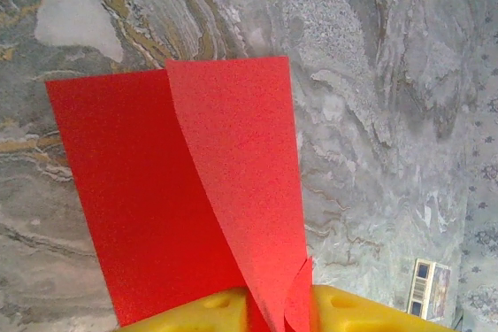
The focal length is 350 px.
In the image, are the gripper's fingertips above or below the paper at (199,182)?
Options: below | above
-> below
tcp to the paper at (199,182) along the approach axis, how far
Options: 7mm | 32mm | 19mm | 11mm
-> 32mm
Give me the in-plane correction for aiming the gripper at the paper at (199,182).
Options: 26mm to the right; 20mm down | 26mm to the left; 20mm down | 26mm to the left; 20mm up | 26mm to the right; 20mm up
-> 26mm to the left; 20mm up
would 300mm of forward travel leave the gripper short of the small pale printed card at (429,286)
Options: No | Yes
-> No
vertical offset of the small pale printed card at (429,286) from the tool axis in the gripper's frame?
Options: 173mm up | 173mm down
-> 173mm down
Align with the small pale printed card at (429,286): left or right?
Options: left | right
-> right
